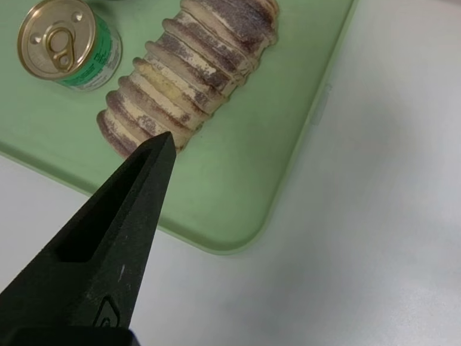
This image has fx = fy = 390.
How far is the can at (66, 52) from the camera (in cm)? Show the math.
Real size ~ 6.3 cm
Opposite edges: (56, 82), (84, 1)
Apparent size = sqrt((84 - 56)**2 + (82 - 1)**2) = 86 px
Depth = focal length * real size / apparent size = 390 * 6.3 / 86 = 28.6 cm
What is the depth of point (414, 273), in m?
0.251
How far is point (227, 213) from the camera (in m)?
0.278
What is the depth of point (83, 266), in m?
0.072
